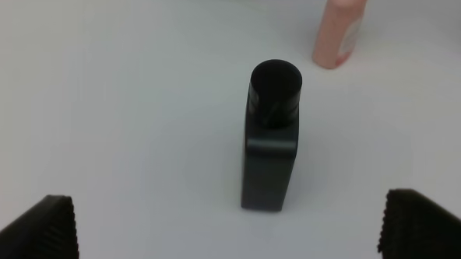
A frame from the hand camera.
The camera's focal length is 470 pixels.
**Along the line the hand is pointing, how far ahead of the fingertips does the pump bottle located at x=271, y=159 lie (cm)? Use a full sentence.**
The gripper's remaining advance to be level with the pump bottle located at x=271, y=159 is 15.5 cm.

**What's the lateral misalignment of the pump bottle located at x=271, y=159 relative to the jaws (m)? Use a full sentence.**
Relative to the jaws, the side-to-side position of the pump bottle located at x=271, y=159 is 0.033 m to the right.

